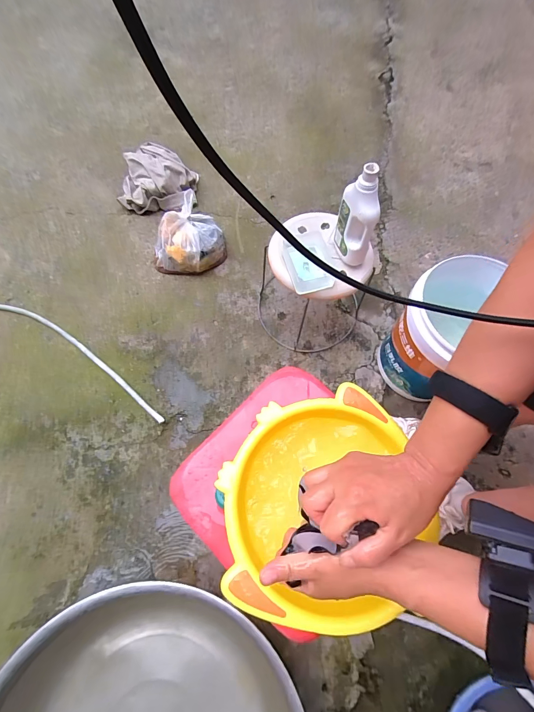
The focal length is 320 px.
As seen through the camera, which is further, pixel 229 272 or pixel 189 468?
pixel 229 272

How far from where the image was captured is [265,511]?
0.43 meters

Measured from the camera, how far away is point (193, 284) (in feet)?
3.87

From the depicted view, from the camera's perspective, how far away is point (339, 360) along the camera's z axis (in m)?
1.07

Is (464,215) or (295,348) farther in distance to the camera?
(464,215)

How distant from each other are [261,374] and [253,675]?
73.0 cm

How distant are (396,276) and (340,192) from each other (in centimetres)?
49.7

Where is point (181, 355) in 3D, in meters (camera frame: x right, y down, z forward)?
(-0.286, -0.001, 1.073)

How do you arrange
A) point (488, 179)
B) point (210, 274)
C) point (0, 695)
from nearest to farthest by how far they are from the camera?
point (0, 695) → point (210, 274) → point (488, 179)

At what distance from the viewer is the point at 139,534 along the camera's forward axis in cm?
86.8

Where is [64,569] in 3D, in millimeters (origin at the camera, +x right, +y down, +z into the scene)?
(-527, 556, 833)

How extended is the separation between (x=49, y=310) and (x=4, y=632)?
0.90 meters

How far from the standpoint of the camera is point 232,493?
1.318 feet

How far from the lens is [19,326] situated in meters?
1.09

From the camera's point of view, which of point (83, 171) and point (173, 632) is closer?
point (173, 632)

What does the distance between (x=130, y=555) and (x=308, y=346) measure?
2.593 feet

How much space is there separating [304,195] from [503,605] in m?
1.47

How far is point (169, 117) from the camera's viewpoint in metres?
1.54

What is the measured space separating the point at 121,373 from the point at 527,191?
171.9 centimetres

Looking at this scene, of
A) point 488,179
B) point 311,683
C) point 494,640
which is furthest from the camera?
point 488,179

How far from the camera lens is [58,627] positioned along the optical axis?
0.65m

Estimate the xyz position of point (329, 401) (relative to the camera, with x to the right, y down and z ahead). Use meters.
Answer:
(0.087, 0.064, 0.447)

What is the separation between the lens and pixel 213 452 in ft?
1.60
